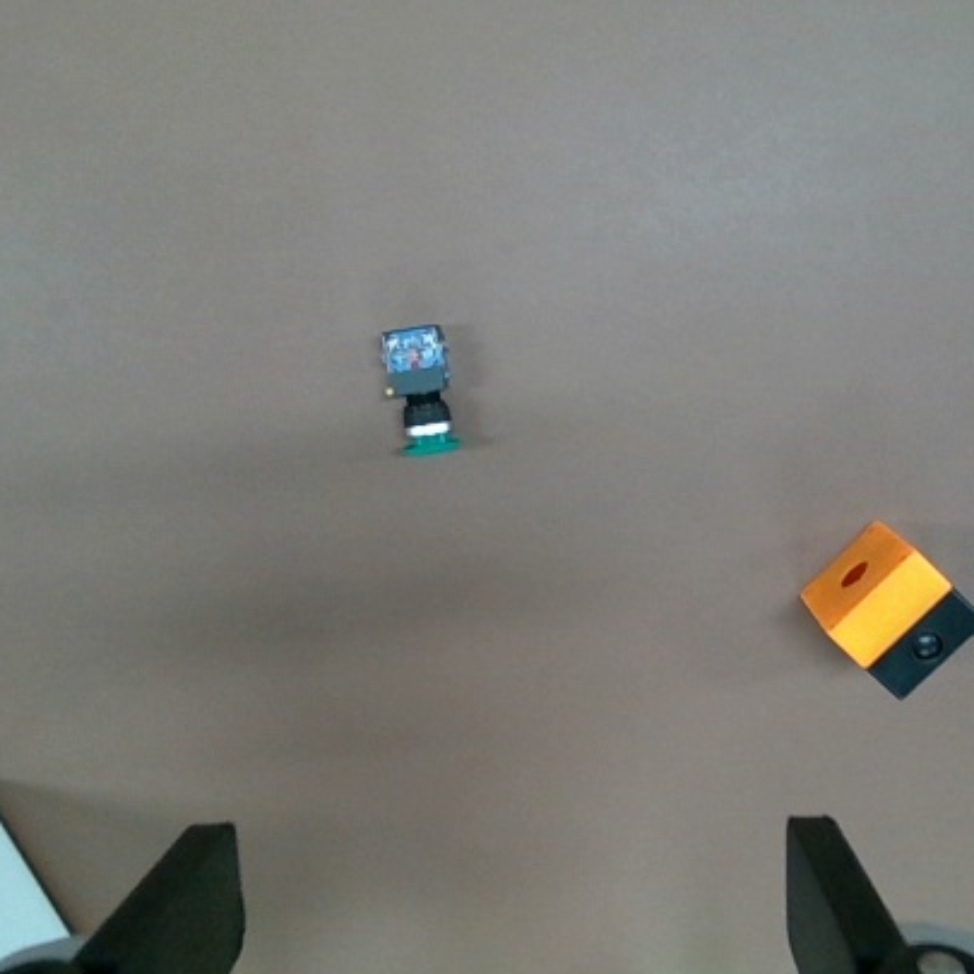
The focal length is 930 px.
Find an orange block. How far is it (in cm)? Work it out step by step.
Position in the image: (876, 588)
Endpoints: (830, 635), (916, 552)
Apparent span = sqrt((916 - 830)^2 + (635 - 552)^2) = 120 px
Physical span: about 7.0 cm
Distance = focal length * physical span / apparent span = 930 * 7.0 / 120 = 54.2 cm
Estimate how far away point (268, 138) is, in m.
0.56
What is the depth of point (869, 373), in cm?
58.9
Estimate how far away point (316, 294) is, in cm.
57.9
